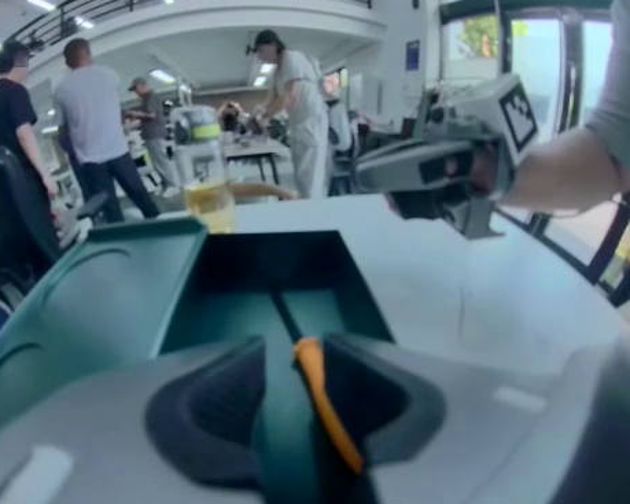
What is the depth value of the spot at [455, 312]? Answer in cm.

Around 19.4 cm

What is the depth value of the spot at [459, 278]? Answer in cm.

Around 23.7 cm

What is the depth value of the spot at [446, 69]? Answer in cm.

Around 198.4 cm

What is the depth value of the spot at [349, 73]? Answer in cm.

Around 358.7 cm

What is the depth value of the spot at [376, 99]? Answer in cm.

Around 297.7 cm

What is the depth value of the spot at [133, 186]? Answer in cm.

Around 110.1 cm

